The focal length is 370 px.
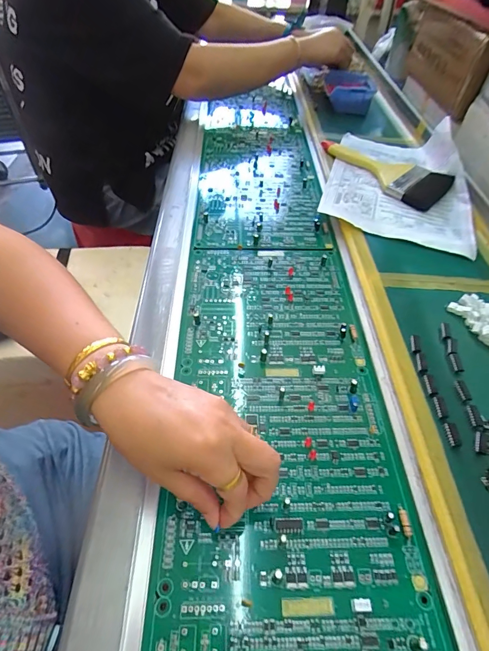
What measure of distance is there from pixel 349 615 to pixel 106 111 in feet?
3.36

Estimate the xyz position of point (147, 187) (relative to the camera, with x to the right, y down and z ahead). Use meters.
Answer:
(-0.251, -0.357, 0.962)

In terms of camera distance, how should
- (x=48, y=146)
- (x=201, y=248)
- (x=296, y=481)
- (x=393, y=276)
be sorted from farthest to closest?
(x=48, y=146) → (x=201, y=248) → (x=393, y=276) → (x=296, y=481)

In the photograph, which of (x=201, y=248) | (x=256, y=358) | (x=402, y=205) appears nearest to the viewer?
(x=256, y=358)

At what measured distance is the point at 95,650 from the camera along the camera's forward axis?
216 millimetres

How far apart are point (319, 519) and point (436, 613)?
0.287 ft

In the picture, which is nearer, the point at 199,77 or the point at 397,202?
the point at 397,202

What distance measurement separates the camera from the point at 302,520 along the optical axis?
27.1 cm

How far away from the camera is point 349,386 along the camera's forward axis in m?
0.34

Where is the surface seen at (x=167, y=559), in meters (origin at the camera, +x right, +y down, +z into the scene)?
(-0.053, 0.161, 0.255)

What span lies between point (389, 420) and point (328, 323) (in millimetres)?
117

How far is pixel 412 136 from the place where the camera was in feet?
2.20

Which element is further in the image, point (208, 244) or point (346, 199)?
point (346, 199)

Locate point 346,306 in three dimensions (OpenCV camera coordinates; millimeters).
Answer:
(113, -22, 410)

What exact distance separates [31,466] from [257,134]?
0.63 m

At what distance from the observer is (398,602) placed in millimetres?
241

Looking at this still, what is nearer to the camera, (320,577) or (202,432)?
(202,432)

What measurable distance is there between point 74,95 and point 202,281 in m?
0.75

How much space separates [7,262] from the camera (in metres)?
0.30

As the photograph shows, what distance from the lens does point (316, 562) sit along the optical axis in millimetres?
255

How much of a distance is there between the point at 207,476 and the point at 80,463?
0.28 metres

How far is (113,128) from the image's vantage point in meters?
0.90

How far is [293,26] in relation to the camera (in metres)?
0.82
